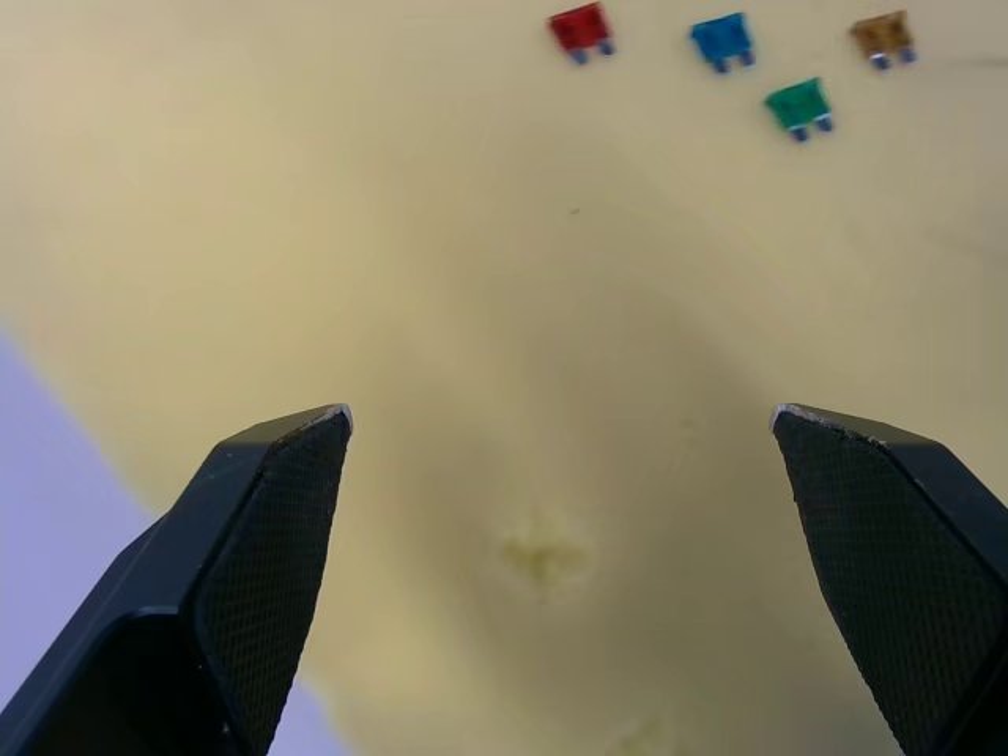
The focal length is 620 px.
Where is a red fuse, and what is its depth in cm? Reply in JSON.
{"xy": [583, 30], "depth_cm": 20.8}
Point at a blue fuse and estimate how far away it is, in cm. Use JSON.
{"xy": [722, 40], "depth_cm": 20.6}
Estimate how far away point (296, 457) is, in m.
0.080
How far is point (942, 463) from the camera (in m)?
0.073
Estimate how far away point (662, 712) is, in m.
0.132
